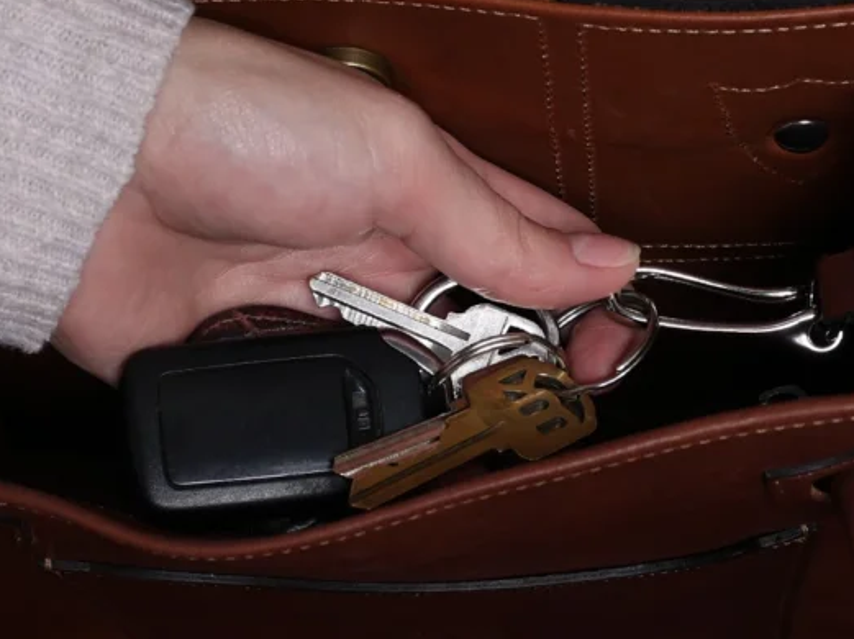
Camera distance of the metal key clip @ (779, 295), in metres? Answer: 0.504 m
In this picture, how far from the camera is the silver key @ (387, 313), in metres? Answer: 0.512 m
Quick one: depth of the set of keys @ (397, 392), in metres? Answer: 0.489 m
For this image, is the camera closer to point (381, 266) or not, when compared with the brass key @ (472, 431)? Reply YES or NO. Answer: NO
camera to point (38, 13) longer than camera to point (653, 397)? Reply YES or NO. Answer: NO
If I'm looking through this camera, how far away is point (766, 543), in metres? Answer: 0.473 m
